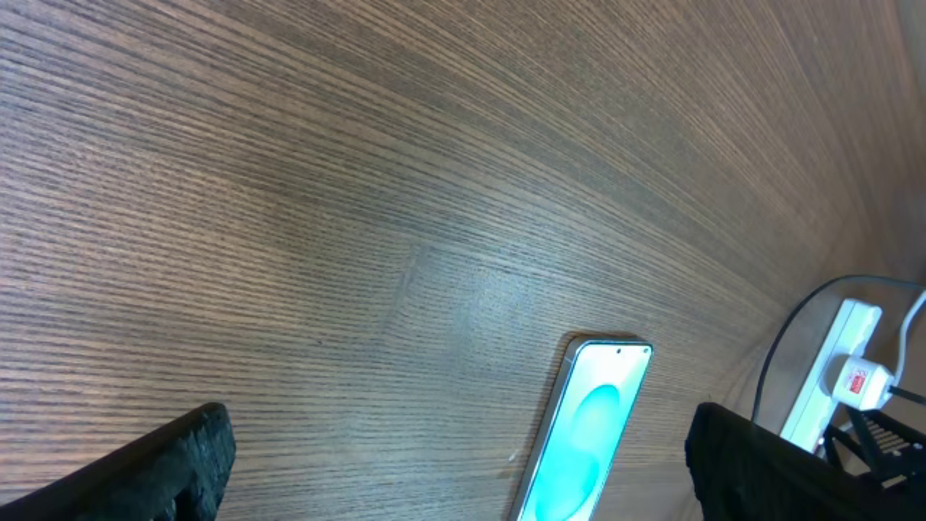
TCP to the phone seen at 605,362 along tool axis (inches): 5.2
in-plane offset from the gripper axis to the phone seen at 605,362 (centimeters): 7.7 right / 8.8 down
